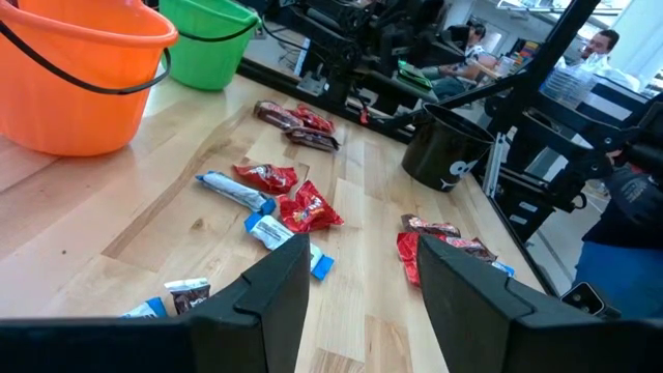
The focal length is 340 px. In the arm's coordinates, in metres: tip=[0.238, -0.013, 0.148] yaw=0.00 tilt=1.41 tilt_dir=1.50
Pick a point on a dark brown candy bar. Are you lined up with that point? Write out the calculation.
Dark brown candy bar: pixel (305, 136)
Spot straight below the gripper: below the picture
Error right in the picture ≈ -0.008 m
Error up in the picture ≈ 0.423 m
Picture right, in the arm's axes = (cos(yaw), sin(yaw)) = (cos(0.00), sin(0.00)) = (1.000, 0.000)
Picture up, in the arm's axes = (-sin(yaw), cos(yaw)) = (0.000, 1.000)
Move = error right × picture right + error up × picture up = -0.008 × (1.000, 0.000) + 0.423 × (0.000, 1.000) = (-0.008, 0.423) m
Goal = tip + move = (0.238, -0.013) + (-0.008, 0.423) = (0.230, 0.410) m
Length of the move = √((-0.008)² + 0.423²) = 0.423 m
Lined up (within 0.02 m)? 0.423 ≥ 0.02, so no
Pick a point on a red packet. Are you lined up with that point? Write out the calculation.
Red packet: pixel (270, 177)
Spot straight below the gripper: below the picture
Error right in the picture ≈ -0.036 m
Error up in the picture ≈ 0.269 m
Picture right, in the arm's axes = (cos(yaw), sin(yaw)) = (cos(0.00), sin(0.00)) = (1.000, 0.000)
Picture up, in the arm's axes = (-sin(yaw), cos(yaw)) = (0.000, 1.000)
Move = error right × picture right + error up × picture up = -0.036 × (1.000, 0.000) + 0.269 × (0.000, 1.000) = (-0.036, 0.269) m
Goal = tip + move = (0.238, -0.013) + (-0.036, 0.269) = (0.202, 0.256) m
Length of the move = √((-0.036)² + 0.269²) = 0.271 m
Lined up (within 0.02 m)? 0.271 ≥ 0.02, so no
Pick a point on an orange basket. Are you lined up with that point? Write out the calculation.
Orange basket: pixel (81, 46)
Spot straight below the gripper: below the picture
Error right in the picture ≈ -0.197 m
Error up in the picture ≈ 0.177 m
Picture right, in the arm's axes = (cos(yaw), sin(yaw)) = (cos(0.00), sin(0.00)) = (1.000, 0.000)
Picture up, in the arm's axes = (-sin(yaw), cos(yaw)) = (0.000, 1.000)
Move = error right × picture right + error up × picture up = -0.197 × (1.000, 0.000) + 0.177 × (0.000, 1.000) = (-0.197, 0.177) m
Goal = tip + move = (0.238, -0.013) + (-0.197, 0.177) = (0.041, 0.164) m
Length of the move = √((-0.197)² + 0.177²) = 0.265 m
Lined up (within 0.02 m)? 0.265 ≥ 0.02, so no
